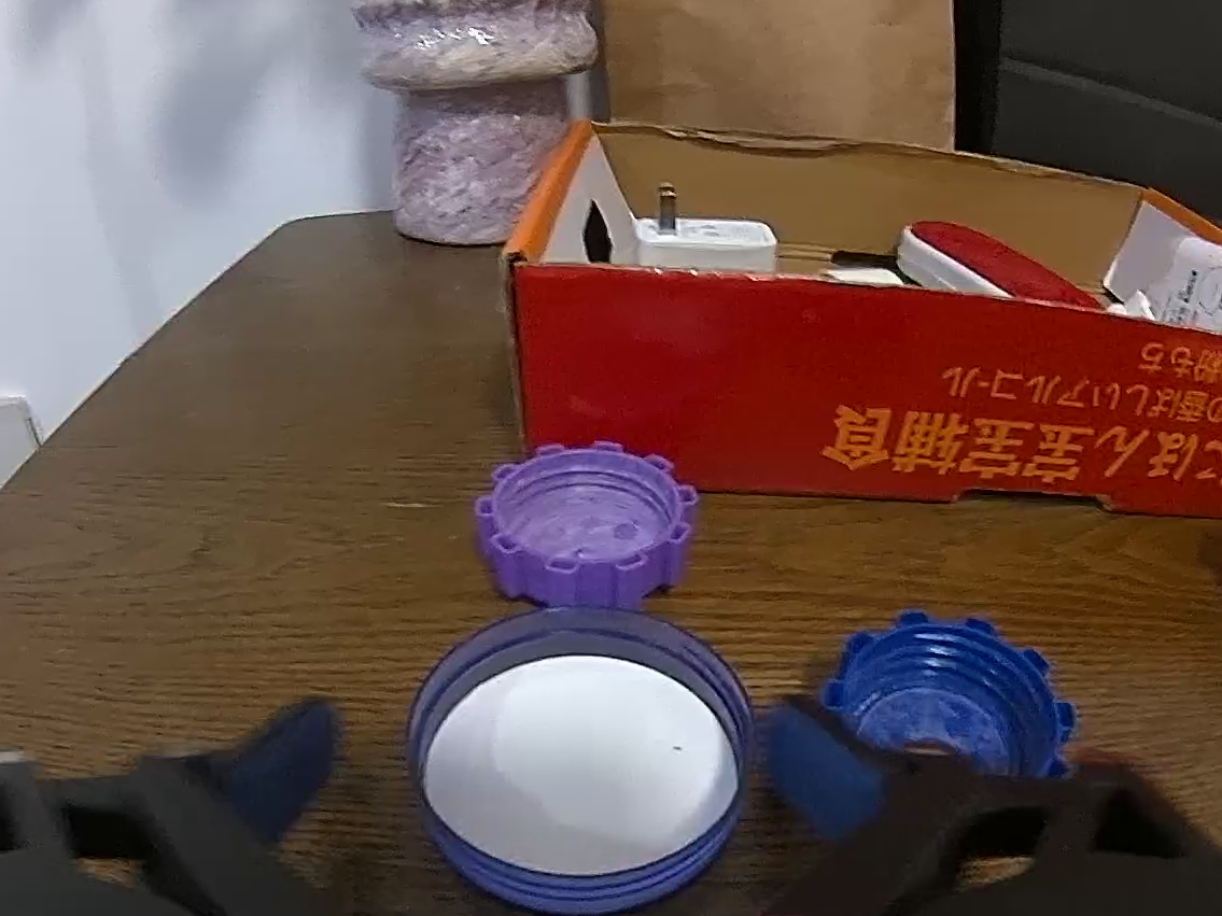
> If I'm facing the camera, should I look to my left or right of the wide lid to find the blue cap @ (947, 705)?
left
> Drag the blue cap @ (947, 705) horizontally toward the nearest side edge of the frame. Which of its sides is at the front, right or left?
right
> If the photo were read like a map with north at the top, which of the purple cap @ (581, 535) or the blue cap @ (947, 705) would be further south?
the blue cap
